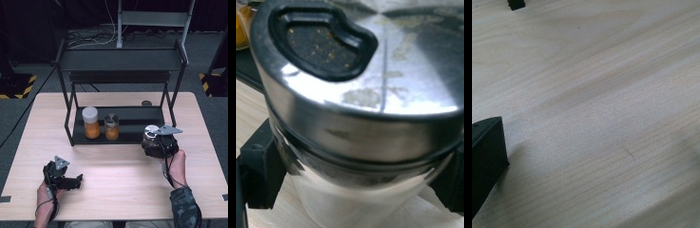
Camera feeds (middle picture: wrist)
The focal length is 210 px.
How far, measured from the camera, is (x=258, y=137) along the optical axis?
7.5 cm

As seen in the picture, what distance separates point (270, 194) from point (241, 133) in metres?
0.15

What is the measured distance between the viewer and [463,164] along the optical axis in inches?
2.88

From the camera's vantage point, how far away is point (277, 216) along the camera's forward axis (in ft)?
0.53

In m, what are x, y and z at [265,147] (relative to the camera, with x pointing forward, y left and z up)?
(0.069, 0.029, -0.012)

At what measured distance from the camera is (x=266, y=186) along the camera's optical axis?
0.07 meters

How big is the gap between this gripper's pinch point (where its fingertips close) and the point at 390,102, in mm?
70

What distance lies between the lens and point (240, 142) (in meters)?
0.19

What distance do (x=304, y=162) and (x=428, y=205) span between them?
15.3cm

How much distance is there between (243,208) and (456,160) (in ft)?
0.22

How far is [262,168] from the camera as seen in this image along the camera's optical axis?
0.07 meters

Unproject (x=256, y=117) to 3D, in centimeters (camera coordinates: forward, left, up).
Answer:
(21.3, 10.0, -0.4)

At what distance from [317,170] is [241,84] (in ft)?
0.73

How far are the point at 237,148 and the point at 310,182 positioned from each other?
0.499 feet

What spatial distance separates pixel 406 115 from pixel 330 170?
0.095 ft

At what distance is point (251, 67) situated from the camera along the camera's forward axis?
244mm

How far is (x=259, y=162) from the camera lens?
6.7cm

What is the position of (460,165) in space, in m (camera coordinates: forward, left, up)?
(0.074, -0.038, -0.018)

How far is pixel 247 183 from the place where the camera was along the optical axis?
0.07 m
